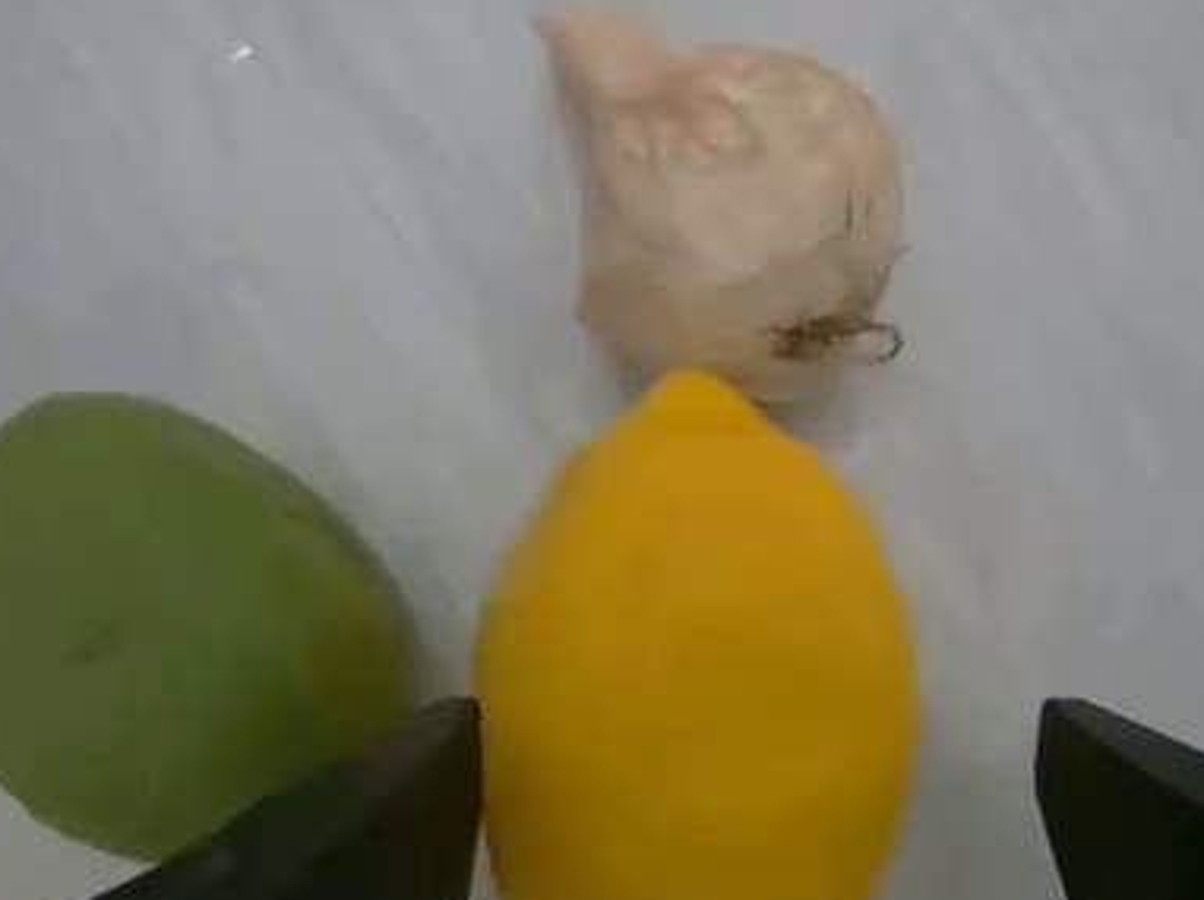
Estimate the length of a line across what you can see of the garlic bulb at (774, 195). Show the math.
Actual size ≈ 3.7 cm
Edge pixels: (579, 224), (901, 177)
Apparent size = sqrt((901 - 579)^2 + (224 - 177)^2) = 325 px
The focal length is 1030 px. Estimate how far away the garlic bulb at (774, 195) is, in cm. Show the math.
Distance from the camera = focal length * actual size / apparent size = 1030 * 3.7 / 325 = 11.7 cm
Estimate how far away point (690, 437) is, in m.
0.108
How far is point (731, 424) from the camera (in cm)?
11.2
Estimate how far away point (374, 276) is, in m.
0.149
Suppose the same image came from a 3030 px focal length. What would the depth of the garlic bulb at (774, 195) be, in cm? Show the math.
Distance from the camera = focal length * actual size / apparent size = 3030 * 3.7 / 325 = 34.5 cm
